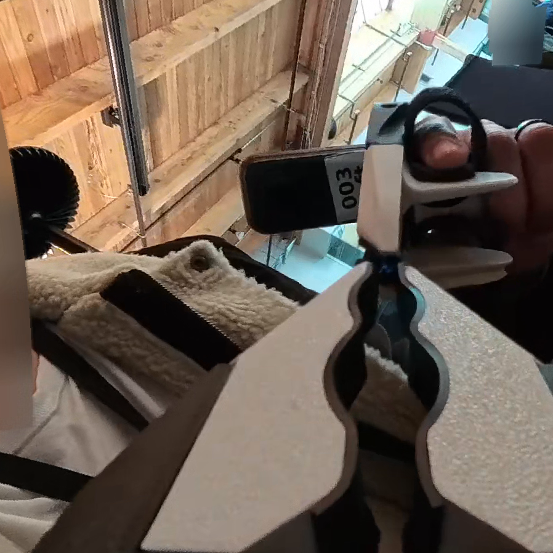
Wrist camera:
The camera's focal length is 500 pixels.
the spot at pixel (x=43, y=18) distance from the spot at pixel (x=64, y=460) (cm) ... 368.6
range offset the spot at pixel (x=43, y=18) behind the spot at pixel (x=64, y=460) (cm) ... 313.6
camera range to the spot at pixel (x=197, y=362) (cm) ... 33.5
